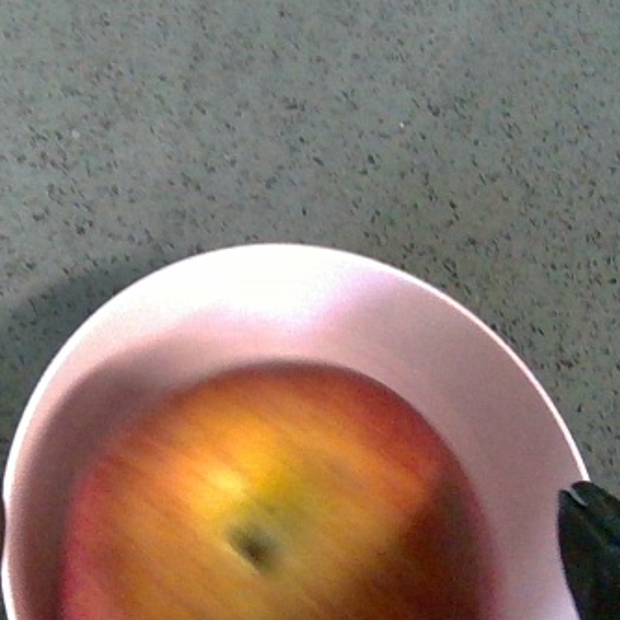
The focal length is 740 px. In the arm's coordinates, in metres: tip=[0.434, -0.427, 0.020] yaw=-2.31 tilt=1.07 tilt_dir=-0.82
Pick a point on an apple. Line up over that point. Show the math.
Apple: pixel (271, 598)
Spot straight below the gripper: (251, 529)
Offset right in the picture: about 0.002 m
Offset up in the picture: about -0.010 m
Picture right, in the arm's axes = (cos(yaw), sin(yaw)) = (cos(-2.31), sin(-2.31)) = (-0.674, -0.739)
Picture up, in the arm's axes = (-sin(yaw), cos(yaw)) = (0.739, -0.674)
Move = offset right * picture right + offset up * picture up = 0.002 * (-0.674, -0.739) + (-0.010) * (0.739, -0.674) = (-0.009, 0.005) m
Target = tip + move = (0.434, -0.427) + (-0.009, 0.005) = (0.425, -0.422) m
Distance to move = sqrt((-0.009)^2 + 0.005^2) = 0.010 m
Already lined up (within 0.02 m)? 0.010 < 0.02, so yes
